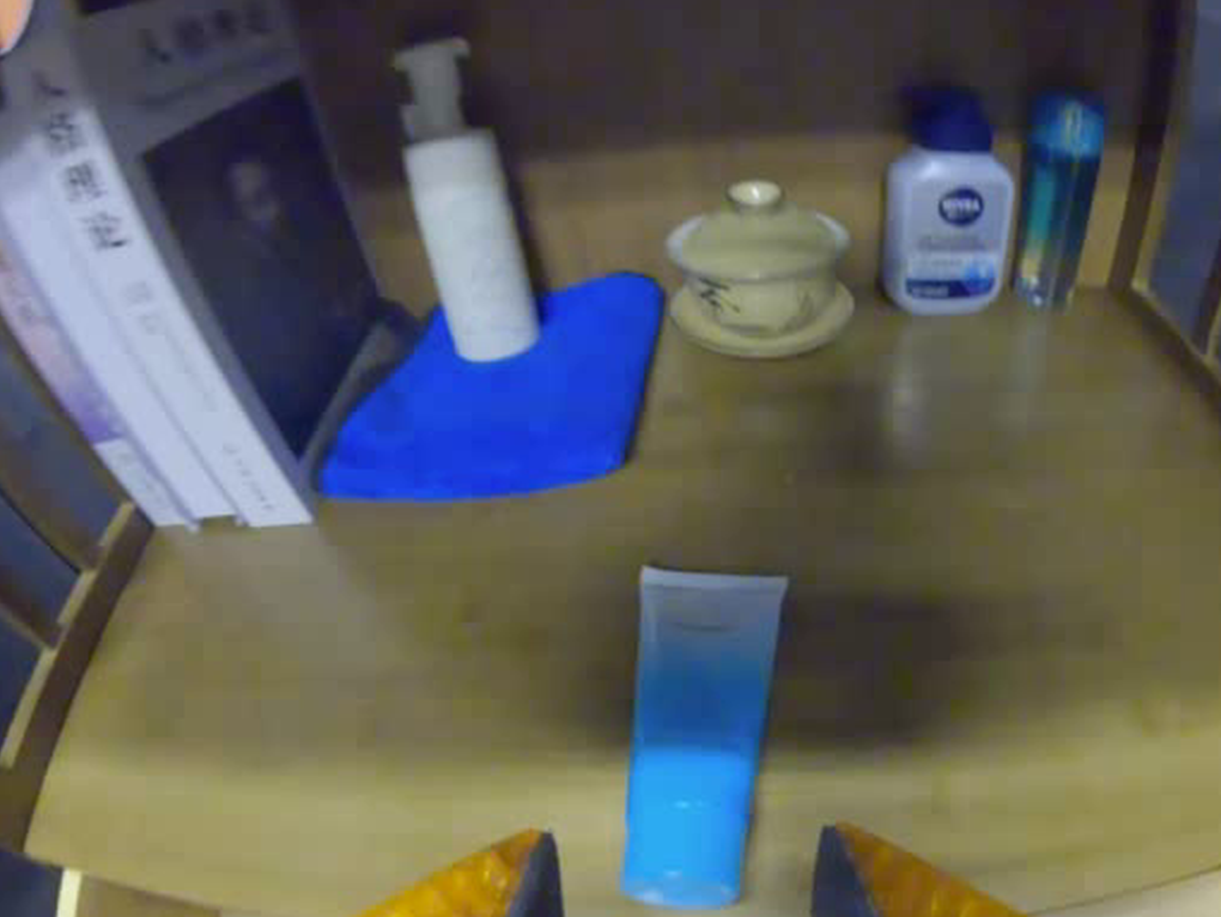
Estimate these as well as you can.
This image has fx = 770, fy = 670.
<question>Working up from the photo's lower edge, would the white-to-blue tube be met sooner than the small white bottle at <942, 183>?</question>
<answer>yes</answer>
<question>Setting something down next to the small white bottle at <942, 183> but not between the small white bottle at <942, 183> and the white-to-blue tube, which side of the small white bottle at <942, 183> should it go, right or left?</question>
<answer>right</answer>
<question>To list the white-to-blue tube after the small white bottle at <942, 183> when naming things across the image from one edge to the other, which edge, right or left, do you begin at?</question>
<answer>right</answer>
